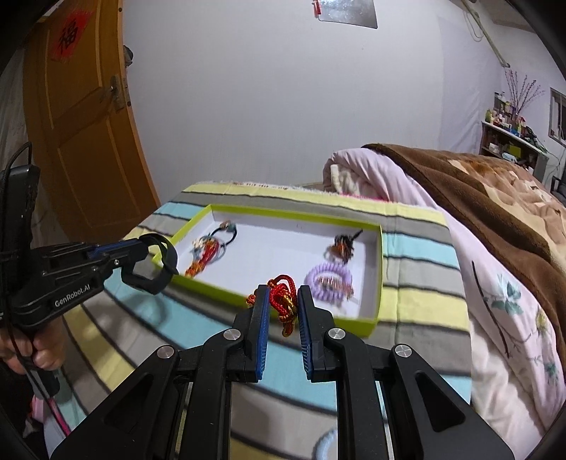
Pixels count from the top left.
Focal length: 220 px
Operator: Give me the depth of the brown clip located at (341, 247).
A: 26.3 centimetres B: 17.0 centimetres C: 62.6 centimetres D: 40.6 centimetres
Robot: A
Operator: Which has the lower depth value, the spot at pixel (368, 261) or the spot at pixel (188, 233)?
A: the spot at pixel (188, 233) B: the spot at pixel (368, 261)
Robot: B
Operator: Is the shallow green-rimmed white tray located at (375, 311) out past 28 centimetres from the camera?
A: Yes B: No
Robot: B
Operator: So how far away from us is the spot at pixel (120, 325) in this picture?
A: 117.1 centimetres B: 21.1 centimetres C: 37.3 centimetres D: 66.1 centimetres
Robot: B
